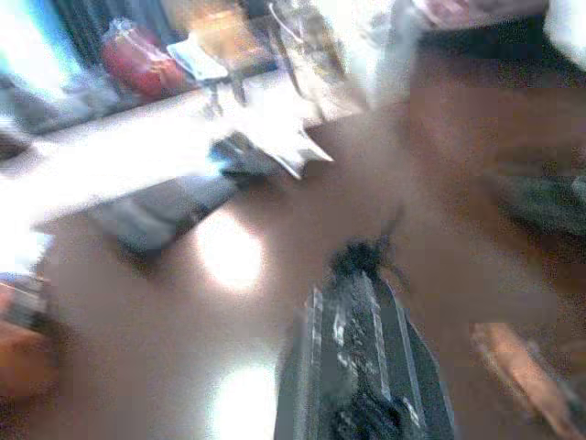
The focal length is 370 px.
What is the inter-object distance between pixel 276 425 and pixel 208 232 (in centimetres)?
33.6

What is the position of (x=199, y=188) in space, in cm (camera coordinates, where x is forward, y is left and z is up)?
(44.9, 11.7, 3.7)

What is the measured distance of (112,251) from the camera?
0.397 m

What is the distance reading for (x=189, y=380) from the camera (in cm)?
24.0

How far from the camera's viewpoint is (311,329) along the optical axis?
84 mm

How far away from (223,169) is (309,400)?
0.429 metres

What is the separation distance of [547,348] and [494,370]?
0.032 meters

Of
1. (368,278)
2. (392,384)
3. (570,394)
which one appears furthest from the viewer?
(570,394)

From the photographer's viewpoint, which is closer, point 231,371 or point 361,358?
point 361,358

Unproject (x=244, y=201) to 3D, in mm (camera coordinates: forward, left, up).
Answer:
(426, 60, 20)

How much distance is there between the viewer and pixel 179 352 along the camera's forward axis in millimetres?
261

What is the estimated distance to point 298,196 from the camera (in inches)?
16.07

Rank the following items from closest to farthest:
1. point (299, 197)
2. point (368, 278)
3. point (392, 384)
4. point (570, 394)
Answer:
point (392, 384), point (368, 278), point (570, 394), point (299, 197)

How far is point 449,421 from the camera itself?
62 millimetres

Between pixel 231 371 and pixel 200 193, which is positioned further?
pixel 200 193

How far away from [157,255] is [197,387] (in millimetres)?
172

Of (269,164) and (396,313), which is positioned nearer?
(396,313)

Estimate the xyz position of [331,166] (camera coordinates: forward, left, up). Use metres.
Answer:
(0.450, -0.043, 0.063)

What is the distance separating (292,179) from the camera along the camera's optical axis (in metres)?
0.445

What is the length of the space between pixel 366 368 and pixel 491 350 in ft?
0.560

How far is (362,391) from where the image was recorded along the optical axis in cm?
6.8

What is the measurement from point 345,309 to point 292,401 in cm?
2.8

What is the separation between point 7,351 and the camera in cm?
26.6
